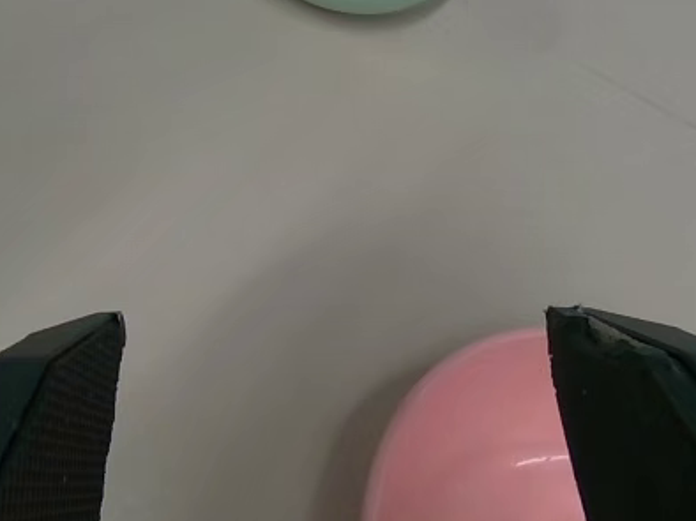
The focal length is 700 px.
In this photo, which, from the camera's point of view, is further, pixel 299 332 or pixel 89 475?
pixel 299 332

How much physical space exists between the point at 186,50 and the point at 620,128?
8.44 inches

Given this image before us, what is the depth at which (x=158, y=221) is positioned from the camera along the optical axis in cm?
24.8

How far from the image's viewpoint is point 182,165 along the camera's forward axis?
0.266 m

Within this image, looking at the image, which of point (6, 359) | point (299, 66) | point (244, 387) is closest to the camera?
point (6, 359)

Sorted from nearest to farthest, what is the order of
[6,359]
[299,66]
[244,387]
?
[6,359]
[244,387]
[299,66]

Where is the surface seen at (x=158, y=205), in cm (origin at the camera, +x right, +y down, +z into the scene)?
(-7.0, -2.0, 25.2)

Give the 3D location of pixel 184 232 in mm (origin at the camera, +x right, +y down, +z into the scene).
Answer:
(-59, -10, 249)

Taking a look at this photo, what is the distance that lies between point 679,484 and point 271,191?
0.704 feet

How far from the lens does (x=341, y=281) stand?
256 mm

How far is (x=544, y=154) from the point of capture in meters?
0.331

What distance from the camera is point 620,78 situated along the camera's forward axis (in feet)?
1.251

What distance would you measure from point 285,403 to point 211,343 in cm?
3.1

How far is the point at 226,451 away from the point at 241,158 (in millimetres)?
121

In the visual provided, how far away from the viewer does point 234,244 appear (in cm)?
25.2

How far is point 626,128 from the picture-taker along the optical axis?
1.177 ft

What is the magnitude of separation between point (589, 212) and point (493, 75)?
8.7 cm

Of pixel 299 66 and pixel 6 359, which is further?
pixel 299 66

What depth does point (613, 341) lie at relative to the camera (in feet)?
0.279

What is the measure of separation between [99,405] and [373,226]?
0.194 metres

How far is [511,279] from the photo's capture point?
28.0cm

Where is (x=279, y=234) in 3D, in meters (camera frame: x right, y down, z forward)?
(-0.026, -0.010, 0.261)

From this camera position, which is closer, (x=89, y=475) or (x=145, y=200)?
(x=89, y=475)
